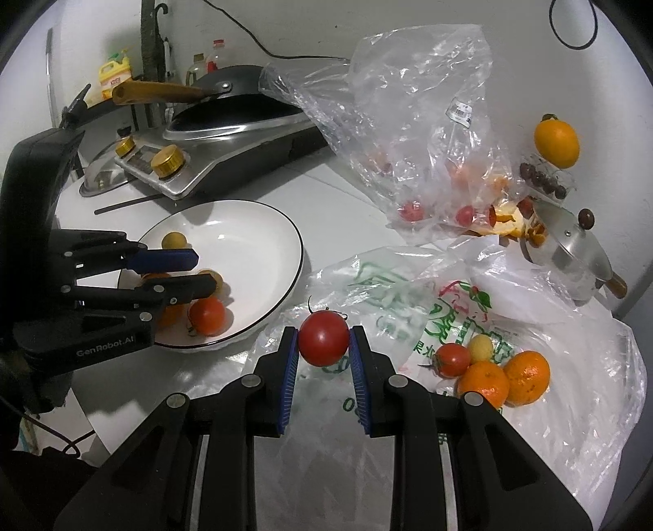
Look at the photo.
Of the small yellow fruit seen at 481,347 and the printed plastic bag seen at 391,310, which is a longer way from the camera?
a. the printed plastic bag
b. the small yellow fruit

a

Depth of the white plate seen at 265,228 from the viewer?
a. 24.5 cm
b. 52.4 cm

a

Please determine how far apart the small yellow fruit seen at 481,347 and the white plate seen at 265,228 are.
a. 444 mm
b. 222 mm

b

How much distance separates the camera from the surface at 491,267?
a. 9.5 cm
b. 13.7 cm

b

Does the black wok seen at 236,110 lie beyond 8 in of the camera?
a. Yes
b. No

a

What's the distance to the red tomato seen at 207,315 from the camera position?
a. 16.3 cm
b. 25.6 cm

a

